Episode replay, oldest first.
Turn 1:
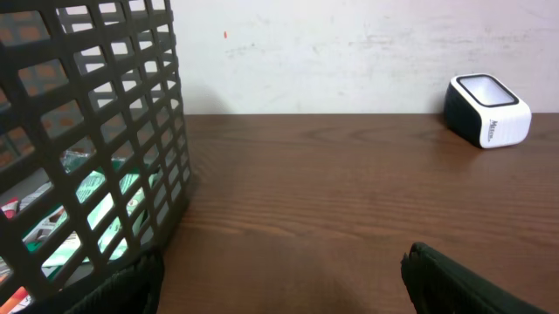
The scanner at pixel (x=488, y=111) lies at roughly 16.8 in from the camera.
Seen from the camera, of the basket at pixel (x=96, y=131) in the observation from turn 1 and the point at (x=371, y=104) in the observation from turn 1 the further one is the point at (x=371, y=104) in the observation from turn 1.
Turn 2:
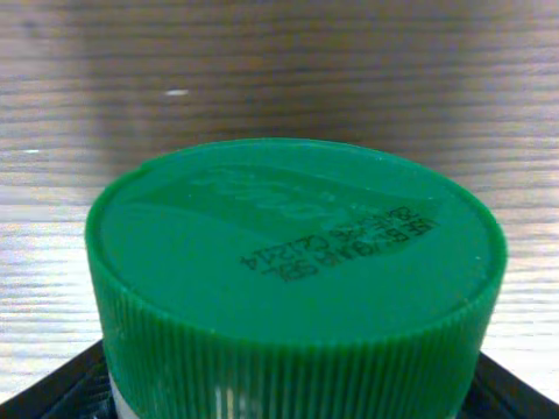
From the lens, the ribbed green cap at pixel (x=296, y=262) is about 2.4 in away.
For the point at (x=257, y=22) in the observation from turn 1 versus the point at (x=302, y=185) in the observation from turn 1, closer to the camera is the point at (x=302, y=185) in the observation from turn 1.
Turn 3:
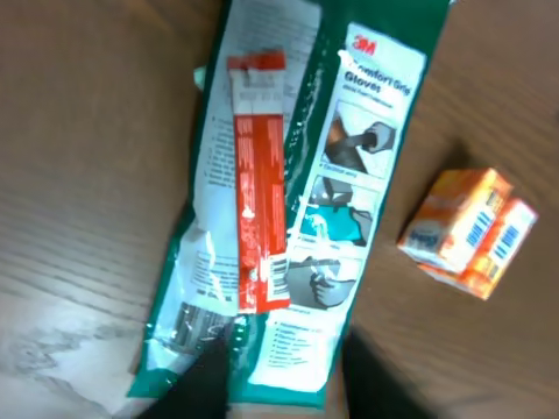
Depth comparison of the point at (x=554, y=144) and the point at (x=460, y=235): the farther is the point at (x=554, y=144).
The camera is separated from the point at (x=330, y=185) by 9.3 in.
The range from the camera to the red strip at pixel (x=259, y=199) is 8.7 in.
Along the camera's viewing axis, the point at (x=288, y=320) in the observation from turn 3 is 9.8 in out.
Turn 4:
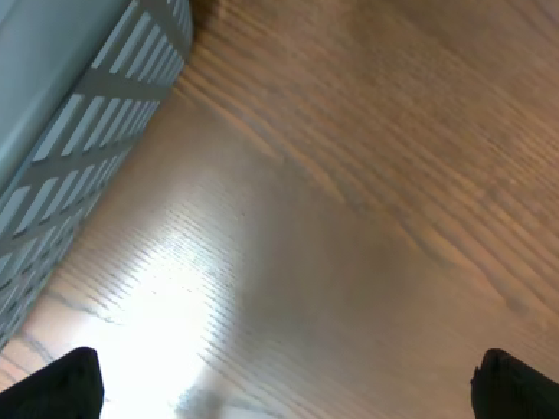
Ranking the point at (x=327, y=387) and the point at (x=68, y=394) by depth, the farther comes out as the point at (x=327, y=387).
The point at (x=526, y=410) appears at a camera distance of 3.0 in.
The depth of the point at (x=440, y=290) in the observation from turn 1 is 3.0 in.
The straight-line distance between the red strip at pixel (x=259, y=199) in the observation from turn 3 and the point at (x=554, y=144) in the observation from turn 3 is 11.6 in.
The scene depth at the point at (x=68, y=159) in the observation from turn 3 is 8.7 in.
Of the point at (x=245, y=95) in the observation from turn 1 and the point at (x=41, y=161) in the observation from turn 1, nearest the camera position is the point at (x=41, y=161) in the observation from turn 1.
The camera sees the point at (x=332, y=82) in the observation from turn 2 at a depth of 3.9 in.
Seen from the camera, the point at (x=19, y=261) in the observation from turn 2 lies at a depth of 4.5 in.
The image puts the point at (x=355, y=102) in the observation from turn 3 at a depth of 9.0 in.
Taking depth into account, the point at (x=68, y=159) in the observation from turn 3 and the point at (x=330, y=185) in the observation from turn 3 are 6.1 in apart.
